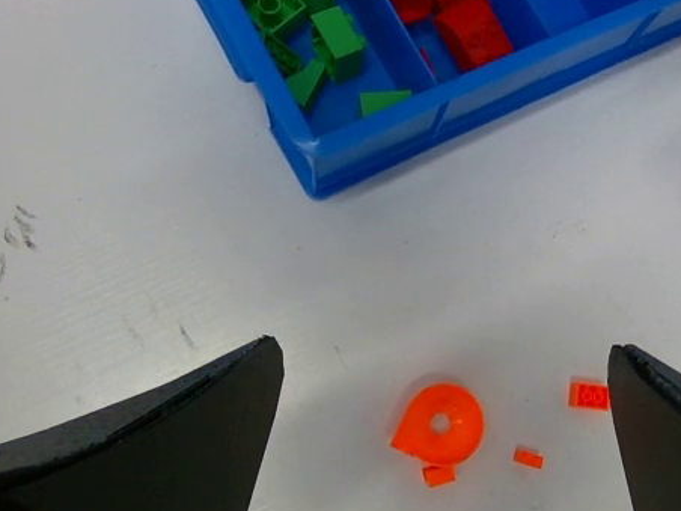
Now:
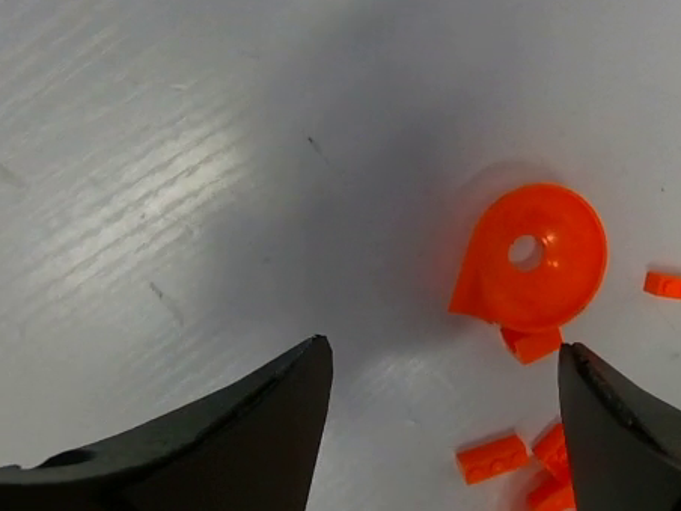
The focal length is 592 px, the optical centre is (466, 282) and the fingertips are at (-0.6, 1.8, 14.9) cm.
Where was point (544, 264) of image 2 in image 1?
[450, 430]
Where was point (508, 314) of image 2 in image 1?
[425, 452]
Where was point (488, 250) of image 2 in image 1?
[419, 415]
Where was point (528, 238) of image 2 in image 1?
[442, 415]
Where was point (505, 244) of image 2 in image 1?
[429, 415]
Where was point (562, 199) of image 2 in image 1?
[463, 394]
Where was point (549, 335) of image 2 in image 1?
[448, 470]
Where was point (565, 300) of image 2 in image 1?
[460, 450]
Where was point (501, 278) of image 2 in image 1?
[424, 432]
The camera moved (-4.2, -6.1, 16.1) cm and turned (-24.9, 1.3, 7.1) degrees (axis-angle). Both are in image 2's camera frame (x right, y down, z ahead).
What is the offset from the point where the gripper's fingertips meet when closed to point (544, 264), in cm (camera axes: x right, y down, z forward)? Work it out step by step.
Match in image 1: (450, 430)
Lens distortion: small
With the camera's turn undone = (450, 430) rotated by (24.9, -1.3, -7.1) degrees = (439, 171)
Shift in x = 439 − 544 = -105 px
Pixels from centre = 439 − 466 = -27 px
Depth = (focal length × move right − pixels from centre × move ahead) ÷ shift = (592 × (-4.2) − (-27) × 16.1) ÷ (-105) = (-2486.4 − (-434.7)) ÷ (-105) = -2051.7 ÷ (-105) = 19.5 cm
Right of the camera = (x − centre x) × depth ÷ focal length = (544 − 466) × 19.5 ÷ 592 = 2.6 cm
Down from the camera = (y − centre y) × depth ÷ focal length = (264 − 282) × 19.5 ÷ 592 = -0.6 cm
From the fingertips = (right, down, depth) − fingertips = (2.6, -0.6, 19.5) − (-0.6, 1.8, 14.9) = (3.2, -2.4, 4.6) cm
Is that point where the fingertips would close? no
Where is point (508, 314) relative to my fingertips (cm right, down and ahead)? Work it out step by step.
Match in image 1: (425, 452)
Lens distortion: small
With the camera's turn undone = (425, 452) rotated by (24.9, -1.3, -7.1) degrees = (418, 195)
Shift in y = 195 − 314 = -119 px
Pixels from centre = 195 − 282 = -87 px
Depth = (focal length × move down − pixels from centre × move ahead) ÷ shift = (592 × (-6.1) − (-87) × 16.1) ÷ (-119) = (-3611.2 − (-1400.7)) ÷ (-119) = -2210.5 ÷ (-119) = 18.6 cm
Right of the camera = (x − centre x) × depth ÷ focal length = (508 − 466) × 18.6 ÷ 592 = 1.3 cm
Down from the camera = (y − centre y) × depth ÷ focal length = (314 − 282) × 18.6 ÷ 592 = 1.0 cm
From the fingertips = (right, down, depth) − fingertips = (1.3, 1.0, 18.6) − (-0.6, 1.8, 14.9) = (1.9, -0.8, 3.7) cm
Is that point where the fingertips would close? no
